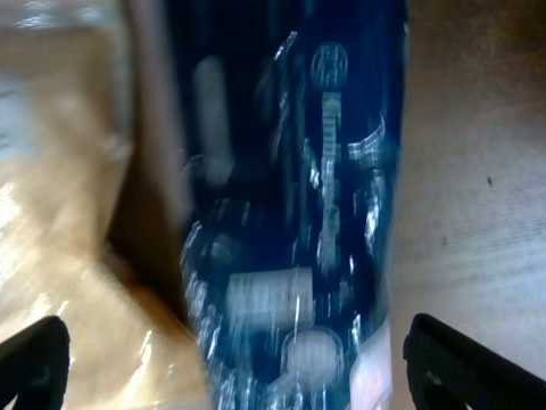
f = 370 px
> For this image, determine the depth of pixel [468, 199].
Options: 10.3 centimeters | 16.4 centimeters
16.4 centimeters
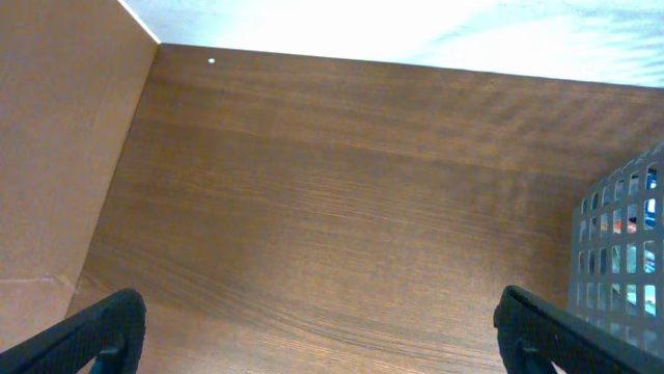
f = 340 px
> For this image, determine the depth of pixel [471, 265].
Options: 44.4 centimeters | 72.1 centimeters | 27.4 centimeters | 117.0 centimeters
44.4 centimeters
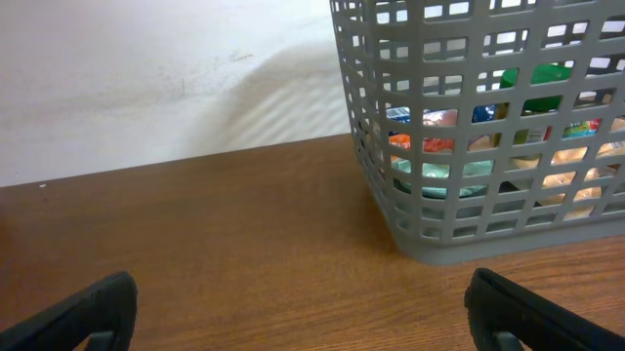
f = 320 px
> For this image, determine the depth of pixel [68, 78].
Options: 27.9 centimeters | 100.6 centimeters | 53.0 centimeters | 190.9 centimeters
53.0 centimeters
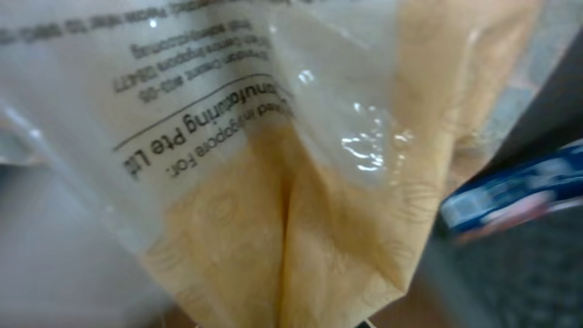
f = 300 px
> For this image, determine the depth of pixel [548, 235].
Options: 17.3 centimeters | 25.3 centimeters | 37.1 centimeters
37.1 centimeters
